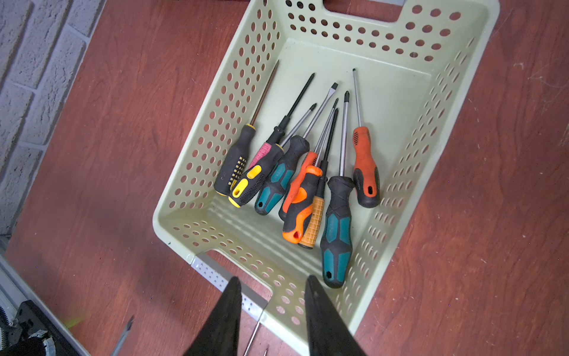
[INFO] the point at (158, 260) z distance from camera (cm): 30.3
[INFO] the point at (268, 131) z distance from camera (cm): 27.5
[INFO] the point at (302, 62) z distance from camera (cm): 27.2
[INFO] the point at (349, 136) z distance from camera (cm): 24.4
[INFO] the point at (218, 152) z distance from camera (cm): 25.4
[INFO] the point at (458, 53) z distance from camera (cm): 17.7
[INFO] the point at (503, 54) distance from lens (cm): 20.9
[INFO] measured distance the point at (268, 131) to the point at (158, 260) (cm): 24.6
